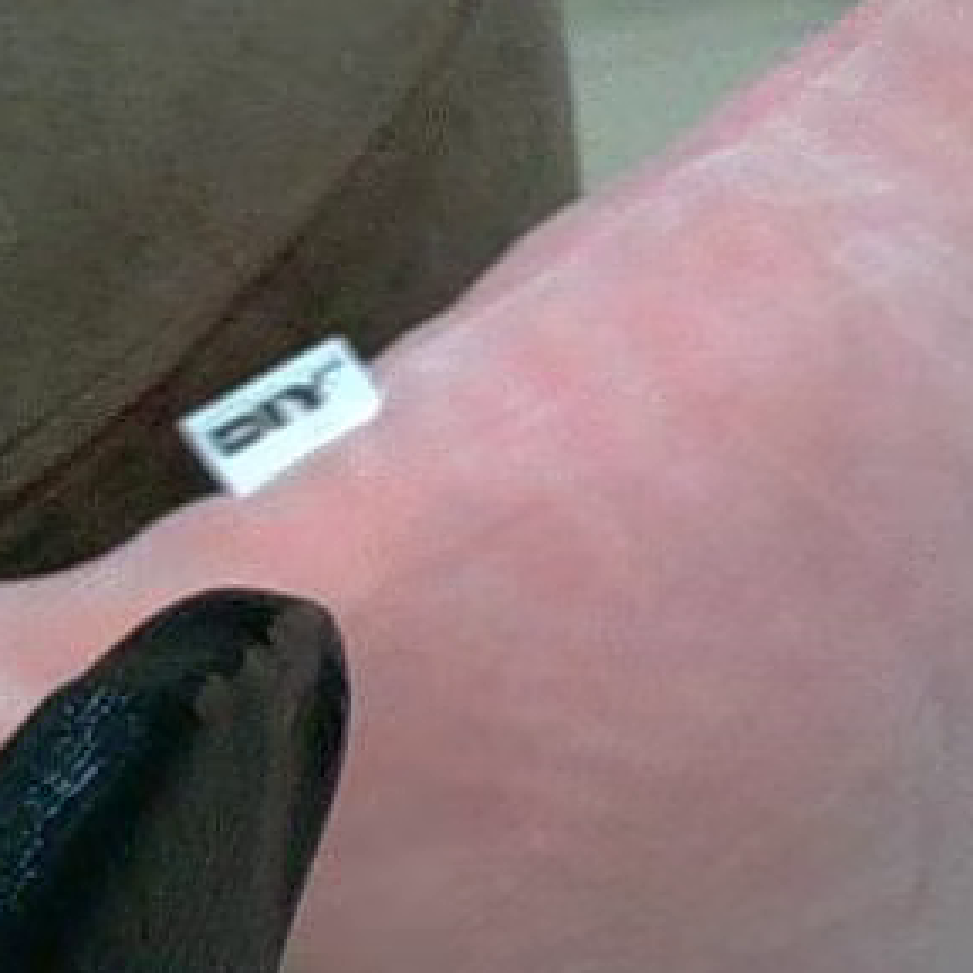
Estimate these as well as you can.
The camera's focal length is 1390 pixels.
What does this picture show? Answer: A close-up of a soft pink surface with a small white tag on its edge, a dark brown object behind it and a black gripper finger at the lower left.
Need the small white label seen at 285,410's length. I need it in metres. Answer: 0.032
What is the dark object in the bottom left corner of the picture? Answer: A black gripper finger
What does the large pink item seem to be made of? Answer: It seems to be made of soft fabric.
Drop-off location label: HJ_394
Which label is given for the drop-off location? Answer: HJ_394
